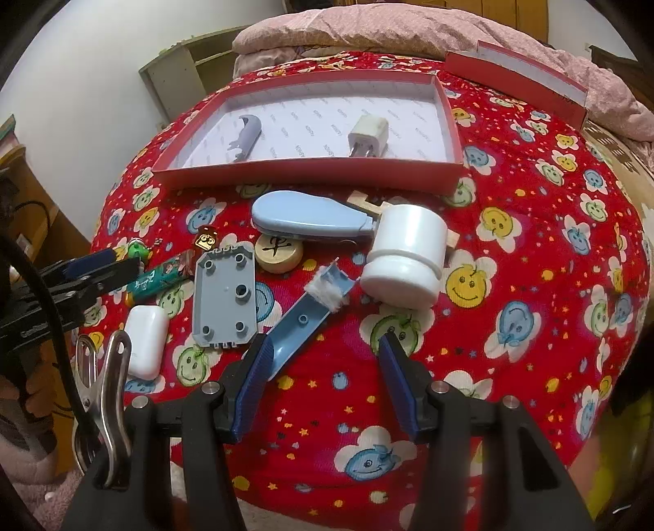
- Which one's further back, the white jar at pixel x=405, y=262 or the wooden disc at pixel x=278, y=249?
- the wooden disc
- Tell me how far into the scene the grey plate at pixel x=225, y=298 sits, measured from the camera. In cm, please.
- ~15.2 centimetres
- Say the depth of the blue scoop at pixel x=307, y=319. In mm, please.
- ~135 millimetres
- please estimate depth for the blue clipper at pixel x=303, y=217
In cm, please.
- ~14.8 centimetres
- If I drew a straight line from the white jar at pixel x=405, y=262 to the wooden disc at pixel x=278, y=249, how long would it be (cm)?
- ~7.9 centimetres
